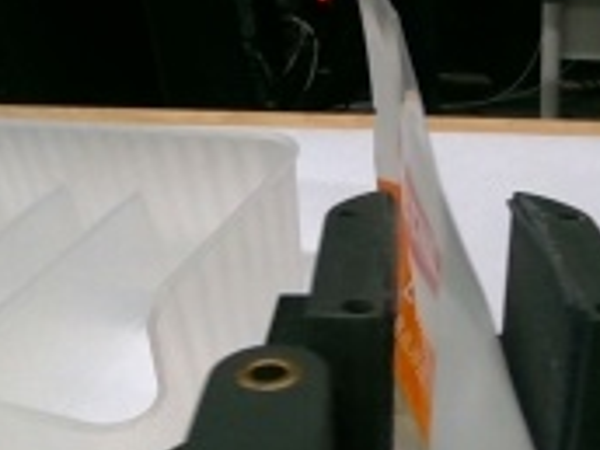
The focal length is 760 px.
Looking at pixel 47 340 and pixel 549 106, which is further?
pixel 549 106

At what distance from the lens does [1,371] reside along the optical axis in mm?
313

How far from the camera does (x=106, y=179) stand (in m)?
0.390

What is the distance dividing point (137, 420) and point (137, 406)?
0.285 feet

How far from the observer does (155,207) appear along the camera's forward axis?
38.1 centimetres

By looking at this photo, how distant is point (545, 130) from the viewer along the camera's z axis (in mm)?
506

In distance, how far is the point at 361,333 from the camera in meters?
0.076

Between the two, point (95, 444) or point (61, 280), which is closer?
point (95, 444)

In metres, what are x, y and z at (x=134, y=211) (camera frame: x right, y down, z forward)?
(-0.078, -0.007, 0.374)

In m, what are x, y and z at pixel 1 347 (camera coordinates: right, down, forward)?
(-0.116, 0.048, 0.312)

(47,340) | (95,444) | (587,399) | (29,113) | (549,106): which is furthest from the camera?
(549,106)

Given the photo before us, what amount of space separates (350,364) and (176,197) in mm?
305

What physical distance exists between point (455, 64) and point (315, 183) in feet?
5.173

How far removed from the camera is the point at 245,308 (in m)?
0.305

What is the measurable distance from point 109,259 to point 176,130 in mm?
67

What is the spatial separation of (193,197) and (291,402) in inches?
12.08

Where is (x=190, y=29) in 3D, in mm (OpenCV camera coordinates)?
(-235, -428, 1701)

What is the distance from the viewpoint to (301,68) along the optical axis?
2.137 meters

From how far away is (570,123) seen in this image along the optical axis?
510mm

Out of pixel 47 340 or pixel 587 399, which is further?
pixel 47 340

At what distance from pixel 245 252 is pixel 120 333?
0.353 feet

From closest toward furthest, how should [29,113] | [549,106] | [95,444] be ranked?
[95,444] < [29,113] < [549,106]

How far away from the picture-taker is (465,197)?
0.444m
